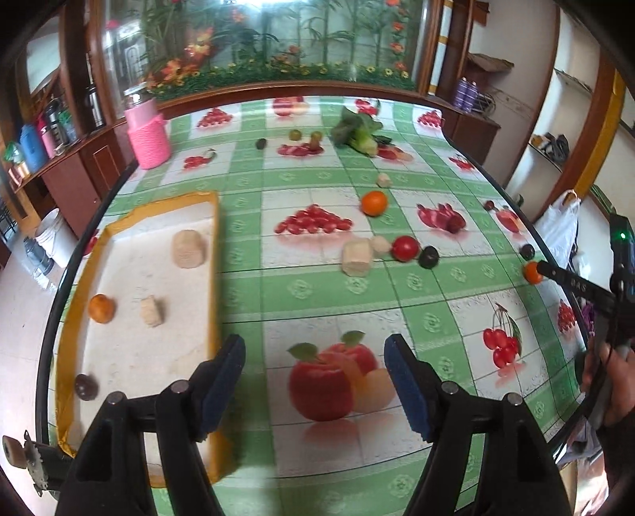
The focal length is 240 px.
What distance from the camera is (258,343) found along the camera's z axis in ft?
0.673

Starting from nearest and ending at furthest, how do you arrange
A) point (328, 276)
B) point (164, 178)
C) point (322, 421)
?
point (322, 421), point (328, 276), point (164, 178)

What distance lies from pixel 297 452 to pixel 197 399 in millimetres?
133

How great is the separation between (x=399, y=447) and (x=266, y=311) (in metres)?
0.172

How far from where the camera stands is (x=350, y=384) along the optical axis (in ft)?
0.617

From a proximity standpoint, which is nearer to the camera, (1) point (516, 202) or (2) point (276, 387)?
(2) point (276, 387)

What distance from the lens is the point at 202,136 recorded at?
0.470m

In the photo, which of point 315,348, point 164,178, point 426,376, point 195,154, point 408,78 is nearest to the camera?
point 426,376

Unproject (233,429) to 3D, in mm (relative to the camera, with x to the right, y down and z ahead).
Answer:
(-65, 125, 159)

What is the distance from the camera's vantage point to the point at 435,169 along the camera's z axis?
420mm

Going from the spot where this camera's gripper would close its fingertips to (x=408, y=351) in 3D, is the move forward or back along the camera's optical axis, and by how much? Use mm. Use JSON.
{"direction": "back", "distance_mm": 37}

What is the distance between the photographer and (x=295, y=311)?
0.226 metres

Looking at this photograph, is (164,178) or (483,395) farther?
(164,178)

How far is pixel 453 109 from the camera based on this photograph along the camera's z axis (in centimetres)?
102.2

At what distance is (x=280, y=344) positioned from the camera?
206 mm

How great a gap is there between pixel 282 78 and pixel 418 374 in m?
1.367

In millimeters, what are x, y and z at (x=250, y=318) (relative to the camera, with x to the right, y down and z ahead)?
(-59, 41, 219)

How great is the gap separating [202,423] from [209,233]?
256mm

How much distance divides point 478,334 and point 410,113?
0.589 meters

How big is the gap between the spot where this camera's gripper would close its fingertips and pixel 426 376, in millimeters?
68

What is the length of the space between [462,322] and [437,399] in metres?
0.196

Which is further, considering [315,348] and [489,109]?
[489,109]

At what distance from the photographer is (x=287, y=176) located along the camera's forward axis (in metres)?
0.359

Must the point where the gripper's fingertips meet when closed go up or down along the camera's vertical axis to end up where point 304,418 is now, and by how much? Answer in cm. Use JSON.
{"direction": "down", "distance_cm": 8.1}

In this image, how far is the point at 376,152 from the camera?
406 millimetres

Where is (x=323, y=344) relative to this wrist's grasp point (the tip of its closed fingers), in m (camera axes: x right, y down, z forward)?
(0.009, 0.027, 0.077)

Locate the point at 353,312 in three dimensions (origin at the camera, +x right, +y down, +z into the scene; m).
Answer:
(0.038, 0.038, 0.228)
